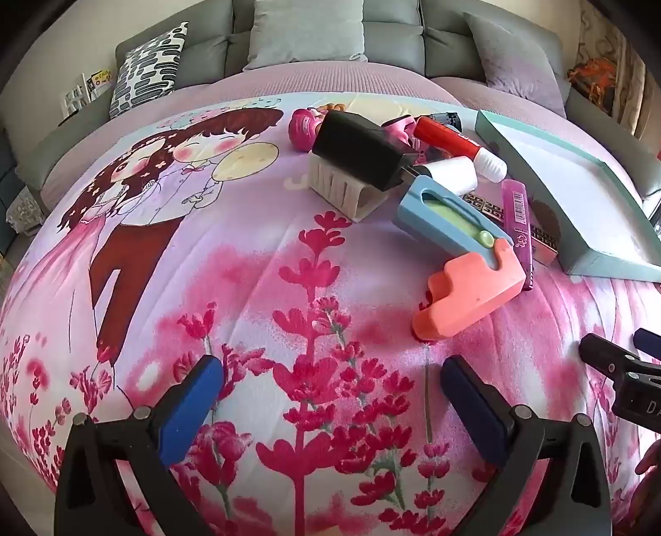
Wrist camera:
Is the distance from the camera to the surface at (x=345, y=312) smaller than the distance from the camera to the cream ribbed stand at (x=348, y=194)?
Yes
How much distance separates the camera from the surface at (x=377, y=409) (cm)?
9.1 cm
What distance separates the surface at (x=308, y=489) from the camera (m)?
0.070 m
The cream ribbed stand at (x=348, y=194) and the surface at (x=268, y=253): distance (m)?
0.058 m
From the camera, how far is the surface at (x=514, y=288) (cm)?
10.8 cm
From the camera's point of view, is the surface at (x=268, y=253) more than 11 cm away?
Yes
